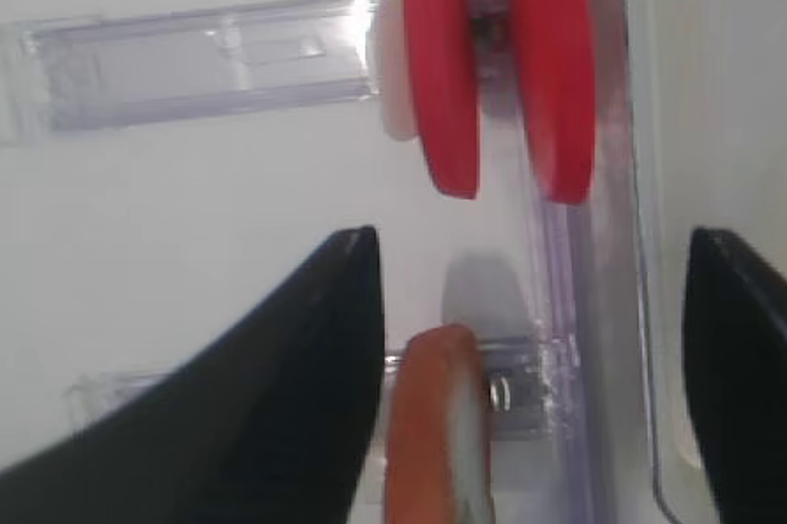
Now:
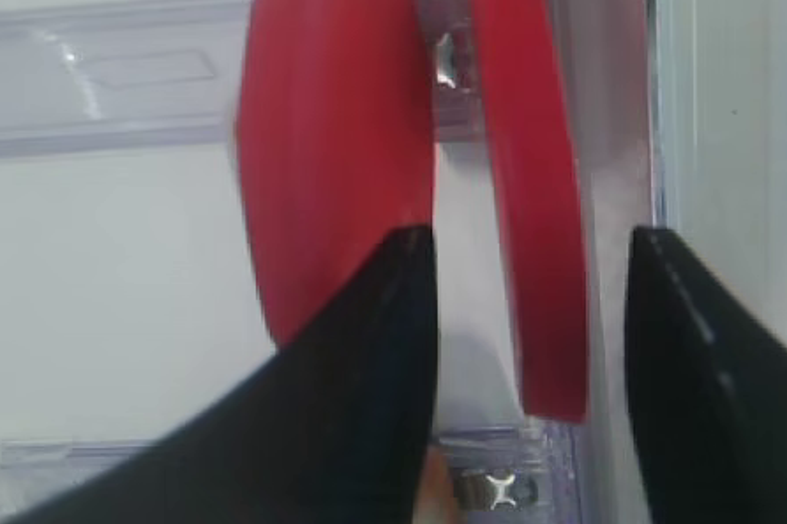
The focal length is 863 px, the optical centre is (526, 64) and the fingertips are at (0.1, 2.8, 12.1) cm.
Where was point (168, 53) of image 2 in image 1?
[294, 39]
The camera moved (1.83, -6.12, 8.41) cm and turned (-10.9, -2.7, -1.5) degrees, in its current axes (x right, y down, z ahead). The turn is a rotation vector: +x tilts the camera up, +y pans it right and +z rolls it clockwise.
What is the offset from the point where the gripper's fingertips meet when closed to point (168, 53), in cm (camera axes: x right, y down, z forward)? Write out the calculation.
Match in image 1: (294, 39)
Lens distortion: small
Without the rotation = (294, 39) rotated by (10.9, 2.7, 1.5) degrees = (335, -133)
Disparity in y = -133 - 53 = -186 px
Pixels from centre = -133 - 64 = -197 px
Depth = (focal length · move down - pixels from centre · move ahead) / disparity = (863 · (-6.12) - (-197) · 8.41) / (-186) = (-5281.56 - (-1656.77)) / (-186) = -3624.79 / (-186) = 19.5 cm
Right of the camera = (x - centre x) · depth / focal length = (168 - 526) · 19.5 / 863 = -8.1 cm
Down from the camera = (y - centre y) · depth / focal length = (53 - 64) · 19.5 / 863 = -0.2 cm
Offset = (right, down, depth) - fingertips = (-8.1, -0.2, 19.5) - (0.1, 2.8, 12.1) = (-8.2, -3.0, 7.4) cm
If I closed now, would that point be between the fingertips? no
